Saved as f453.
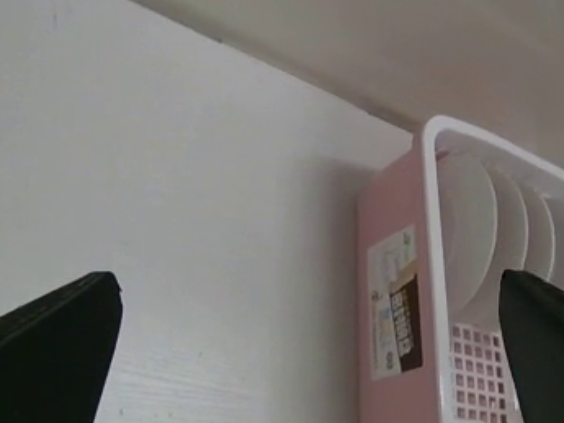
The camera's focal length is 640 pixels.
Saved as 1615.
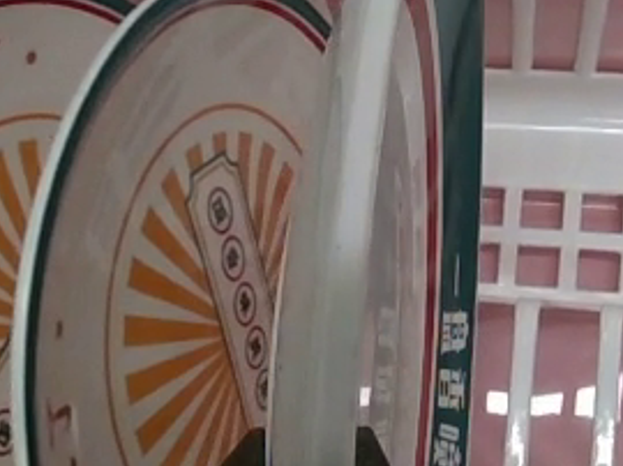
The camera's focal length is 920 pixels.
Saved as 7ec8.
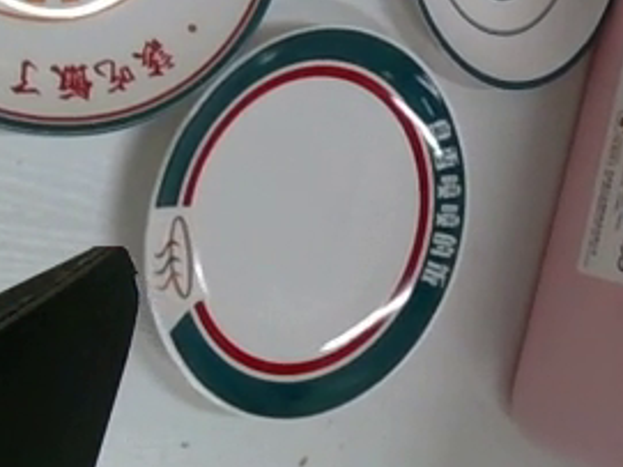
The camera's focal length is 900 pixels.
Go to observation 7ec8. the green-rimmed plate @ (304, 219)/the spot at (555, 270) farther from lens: the spot at (555, 270)
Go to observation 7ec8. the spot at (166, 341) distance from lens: 37 centimetres
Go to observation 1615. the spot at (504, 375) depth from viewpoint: 29 centimetres
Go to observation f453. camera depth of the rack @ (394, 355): 63 centimetres
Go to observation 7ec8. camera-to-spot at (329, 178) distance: 42 centimetres
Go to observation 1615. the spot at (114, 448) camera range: 18 centimetres
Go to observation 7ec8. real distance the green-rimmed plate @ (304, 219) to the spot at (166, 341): 9 centimetres
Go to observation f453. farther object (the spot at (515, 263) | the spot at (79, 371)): the spot at (515, 263)
